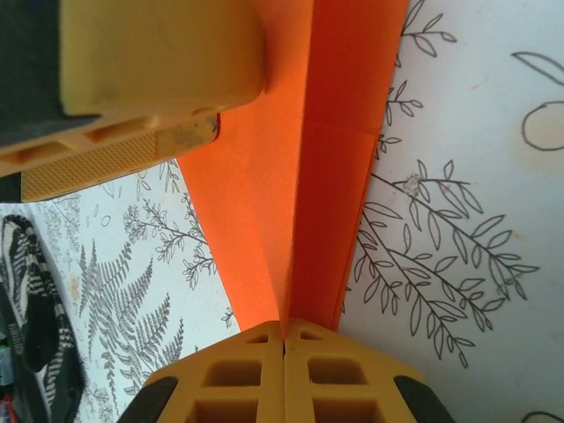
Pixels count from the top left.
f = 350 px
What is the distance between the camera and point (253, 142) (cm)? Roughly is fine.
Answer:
9 cm.
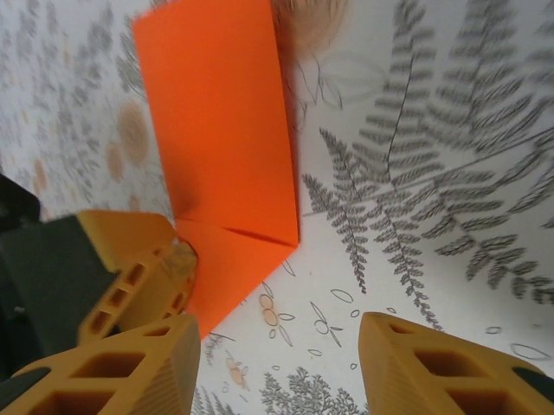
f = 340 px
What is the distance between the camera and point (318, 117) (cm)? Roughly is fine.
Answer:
12 cm.
